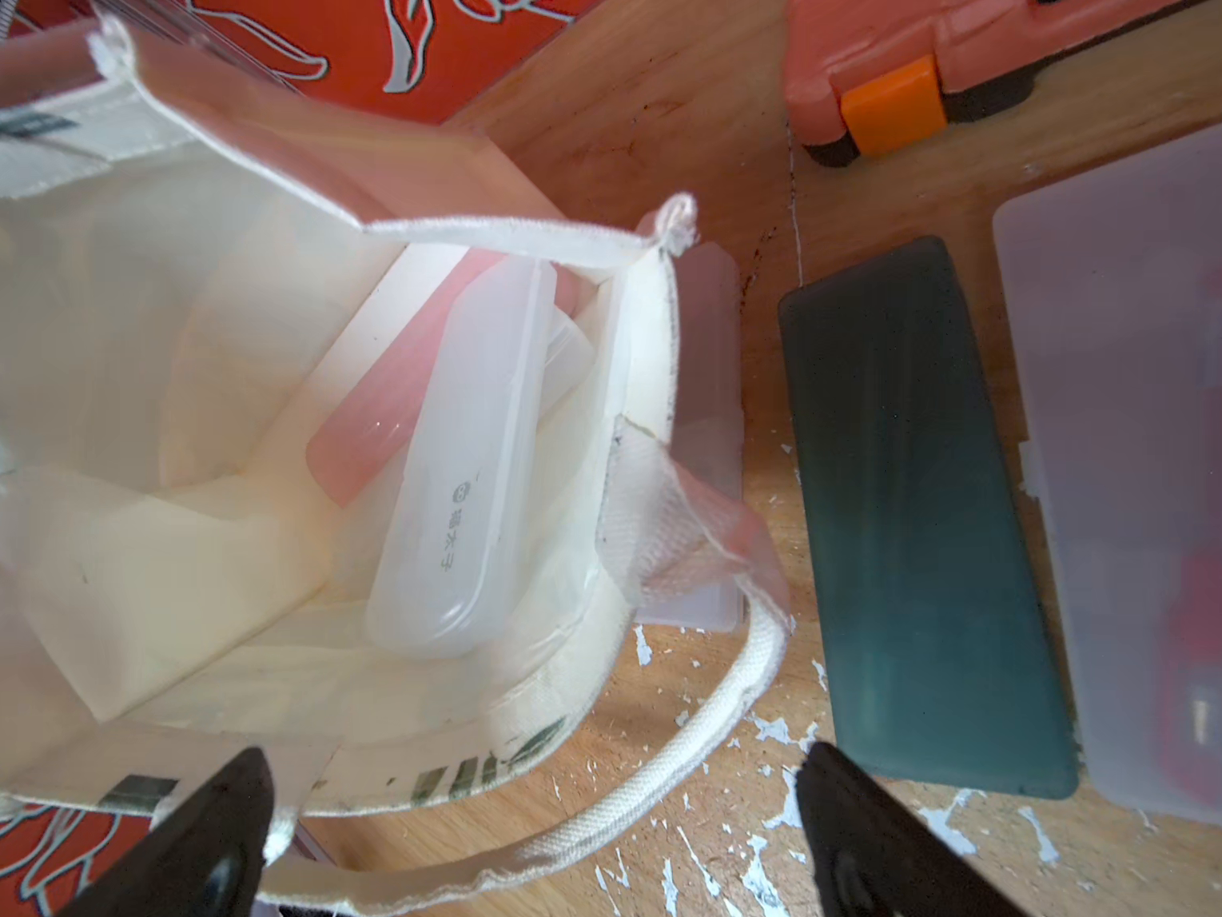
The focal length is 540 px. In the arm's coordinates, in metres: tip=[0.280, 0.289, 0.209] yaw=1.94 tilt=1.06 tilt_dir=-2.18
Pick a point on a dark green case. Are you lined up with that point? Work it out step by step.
Dark green case: pixel (926, 532)
Going straight down, the gripper lands at: (852, 725)
Error right in the picture ≈ 0.037 m
Error up in the picture ≈ 0.065 m
Picture right, in the arm's axes = (cos(yaw), sin(yaw)) = (cos(1.94), sin(1.94)) = (-0.361, 0.933)
Picture up, in the arm's axes = (-sin(yaw), cos(yaw)) = (-0.933, -0.361)
Move = error right · picture right + error up · picture up = 0.037 · (-0.361, 0.933) + 0.065 · (-0.933, -0.361) = (-0.074, 0.011) m
New position = tip + move = (0.280, 0.289) + (-0.074, 0.011) = (0.206, 0.300) m
Length of the move = √((-0.074)² + 0.011²) = 0.075 m
Lined up (within 0.02 m)? 0.075 ≥ 0.02, so no
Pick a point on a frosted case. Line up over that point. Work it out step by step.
Frosted case: pixel (1164, 464)
Going straight down, the gripper lands at: (852, 725)
Error right in the picture ≈ 0.101 m
Error up in the picture ≈ 0.077 m
Picture right, in the arm's axes = (cos(yaw), sin(yaw)) = (cos(1.94), sin(1.94)) = (-0.361, 0.933)
Picture up, in the arm's axes = (-sin(yaw), cos(yaw)) = (-0.933, -0.361)
Move = error right · picture right + error up · picture up = 0.101 · (-0.361, 0.933) + 0.077 · (-0.933, -0.361) = (-0.108, 0.066) m
New position = tip + move = (0.280, 0.289) + (-0.108, 0.066) = (0.172, 0.355) m
Length of the move = √((-0.108)² + 0.066²) = 0.127 m
Lined up already (within 0.02 m)? 0.127 ≥ 0.02, so no
